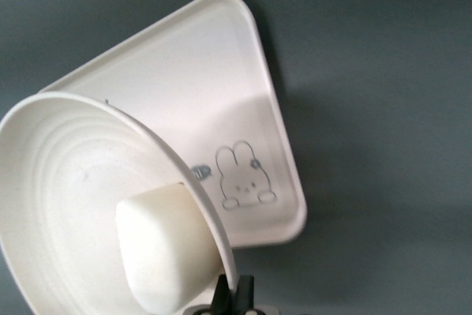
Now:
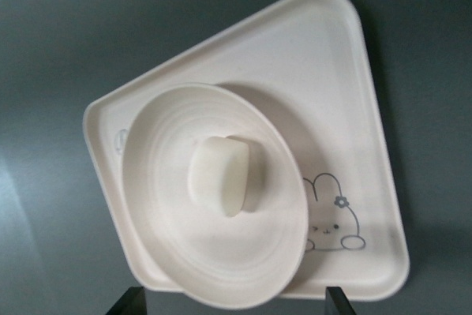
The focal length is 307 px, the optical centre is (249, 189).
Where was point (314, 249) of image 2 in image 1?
[239, 205]
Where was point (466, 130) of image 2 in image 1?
[336, 101]
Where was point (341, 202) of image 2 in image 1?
[255, 164]
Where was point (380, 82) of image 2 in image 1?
[275, 65]
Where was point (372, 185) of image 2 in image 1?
[276, 148]
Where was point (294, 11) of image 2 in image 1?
[206, 8]
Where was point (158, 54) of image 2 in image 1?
[99, 45]
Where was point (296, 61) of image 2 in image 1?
[211, 49]
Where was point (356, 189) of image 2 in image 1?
[265, 152]
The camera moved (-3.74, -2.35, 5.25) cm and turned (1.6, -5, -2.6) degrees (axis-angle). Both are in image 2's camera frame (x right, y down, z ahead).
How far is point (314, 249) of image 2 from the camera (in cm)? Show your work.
Match in image 1: (239, 205)
Lens distortion: small
Without the rotation = (239, 205) rotated by (-1.6, 5, 2.6) degrees = (265, 214)
Shift in x = 265 − 314 = -49 px
Pixels from centre = 265 − 249 = 16 px
Depth = (focal length × move right − pixels from centre × move ahead) / shift = (307 × (-3.74) − 16 × 5.25) / (-49) = (-1148.18 − 84) / (-49) = -1232.18 / (-49) = 25.1 cm
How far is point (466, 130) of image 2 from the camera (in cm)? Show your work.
Match in image 1: (336, 101)
Lens distortion: small
Without the rotation = (336, 101) rotated by (-1.6, 5, 2.6) degrees = (369, 112)
Shift in x = 369 − 466 = -97 px
Pixels from centre = 369 − 249 = 120 px
Depth = (focal length × move right − pixels from centre × move ahead) / shift = (307 × (-3.74) − 120 × 5.25) / (-97) = (-1148.18 − 630) / (-97) = -1778.18 / (-97) = 18.3 cm
